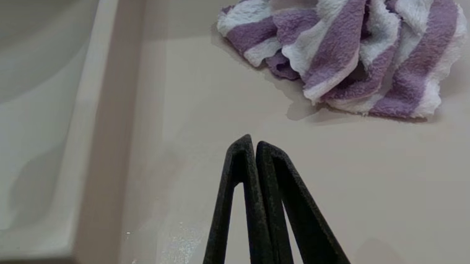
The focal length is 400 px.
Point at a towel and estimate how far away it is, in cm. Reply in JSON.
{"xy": [350, 21], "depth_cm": 23.7}
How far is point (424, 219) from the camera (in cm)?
22.6
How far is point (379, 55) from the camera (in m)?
0.247
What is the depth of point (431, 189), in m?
0.237
